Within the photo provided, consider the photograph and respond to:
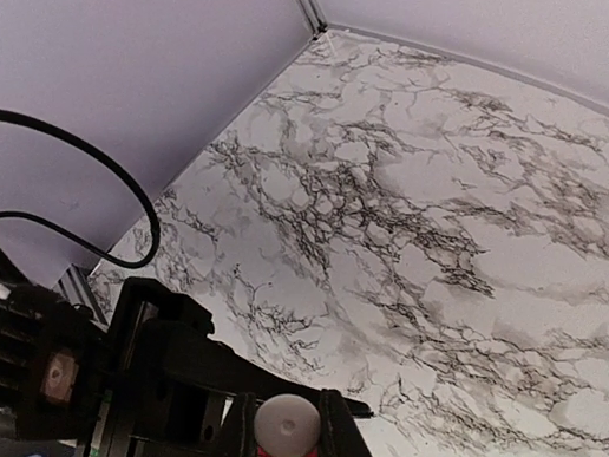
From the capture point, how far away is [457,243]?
46.3 centimetres

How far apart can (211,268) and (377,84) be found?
39.9cm

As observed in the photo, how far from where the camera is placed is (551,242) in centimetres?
41.5

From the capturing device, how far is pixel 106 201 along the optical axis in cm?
69.7

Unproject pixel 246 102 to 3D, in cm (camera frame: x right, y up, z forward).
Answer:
(-11.8, 25.6, 79.6)

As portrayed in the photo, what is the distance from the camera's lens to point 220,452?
0.07 meters

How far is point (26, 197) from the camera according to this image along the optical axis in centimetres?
58.2

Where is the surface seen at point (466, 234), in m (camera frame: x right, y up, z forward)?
(0.194, -0.009, 0.463)

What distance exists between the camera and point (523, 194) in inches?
18.02

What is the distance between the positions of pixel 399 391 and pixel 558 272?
220 mm

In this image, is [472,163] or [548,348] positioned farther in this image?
[472,163]

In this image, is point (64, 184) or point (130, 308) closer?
point (130, 308)

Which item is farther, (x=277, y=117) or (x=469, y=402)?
(x=277, y=117)

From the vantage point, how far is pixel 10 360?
6.3 cm

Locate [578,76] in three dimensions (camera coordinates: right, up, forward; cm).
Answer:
(41.0, 21.6, 47.9)

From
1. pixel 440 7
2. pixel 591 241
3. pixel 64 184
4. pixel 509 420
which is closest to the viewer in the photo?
pixel 509 420

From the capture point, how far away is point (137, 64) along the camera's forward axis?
0.62 m

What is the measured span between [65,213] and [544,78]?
2.760 ft

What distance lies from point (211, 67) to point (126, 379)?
2.307 ft

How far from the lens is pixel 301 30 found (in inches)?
32.74

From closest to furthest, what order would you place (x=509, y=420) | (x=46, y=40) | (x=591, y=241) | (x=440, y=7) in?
(x=509, y=420) → (x=591, y=241) → (x=46, y=40) → (x=440, y=7)

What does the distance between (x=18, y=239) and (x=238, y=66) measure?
54.1 cm

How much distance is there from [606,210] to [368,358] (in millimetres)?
336
